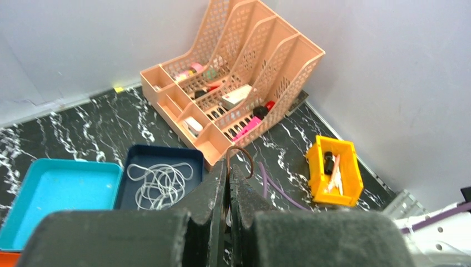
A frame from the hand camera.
Prompt: More than 300 mm wide: is that true of the small yellow plastic bin?
Response: no

Prompt: What's the distance from my viewpoint to the teal rectangular plastic tray located at column 66, row 184? Answer in mm. Roughly is fine. Leave out the unit.
Response: 550

Prompt: How long is the small yellow plastic bin, as best you can tell? Answer in mm. Roughly is fine. Leave out the unit.
Response: 187

Prompt: the depth at the dark navy rectangular plastic tray located at column 146, row 156? Answer in mm. Roughly is fine. Leave out the unit.
Response: 626

Prompt: What's the camera's distance to the small yellow plastic bin? Answer in mm. Roughly is fine. Leave out the unit.
Response: 715

